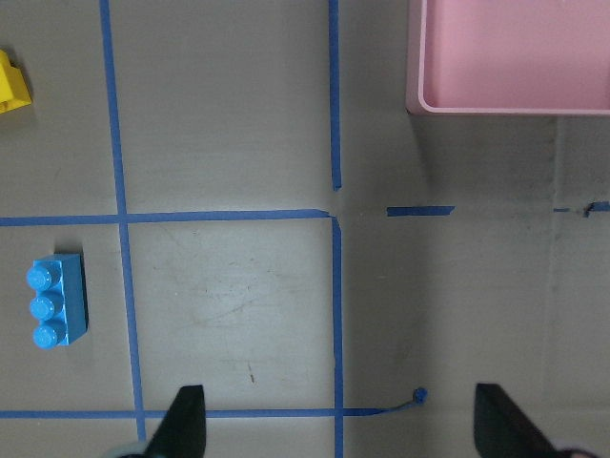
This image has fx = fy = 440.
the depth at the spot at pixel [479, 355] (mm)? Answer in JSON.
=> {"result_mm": 513}
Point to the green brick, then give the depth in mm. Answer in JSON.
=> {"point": null, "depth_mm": null}
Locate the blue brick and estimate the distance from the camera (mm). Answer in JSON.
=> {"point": [58, 303], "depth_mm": 478}
